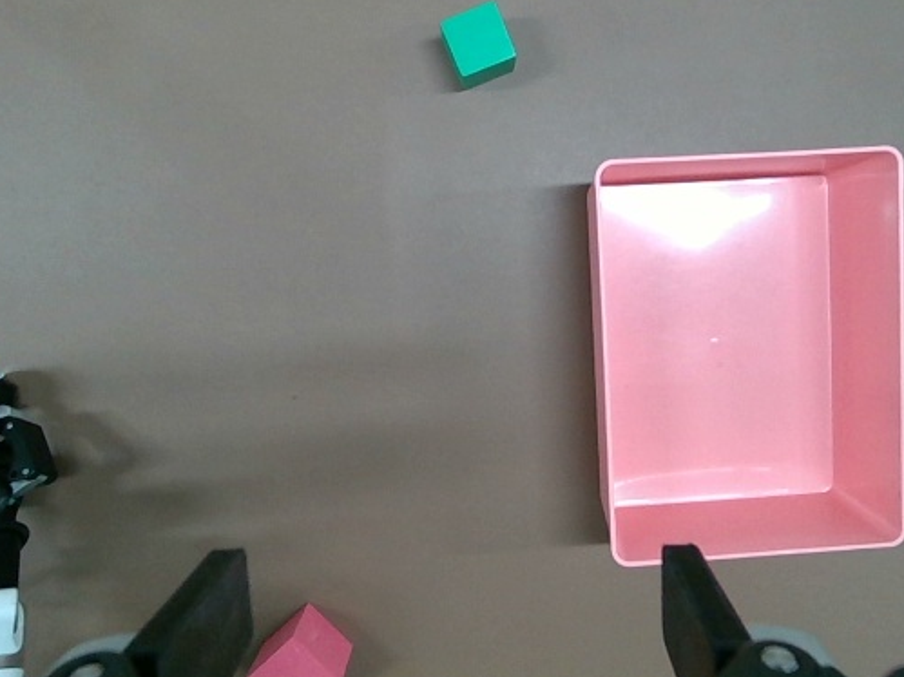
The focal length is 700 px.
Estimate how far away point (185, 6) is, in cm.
60.3
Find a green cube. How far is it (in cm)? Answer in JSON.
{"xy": [480, 44], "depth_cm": 57.2}
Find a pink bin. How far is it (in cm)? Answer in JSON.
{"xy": [897, 353], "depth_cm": 57.2}
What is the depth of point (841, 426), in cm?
64.4
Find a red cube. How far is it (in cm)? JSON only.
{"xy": [298, 663], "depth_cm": 59.7}
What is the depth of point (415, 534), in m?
0.65
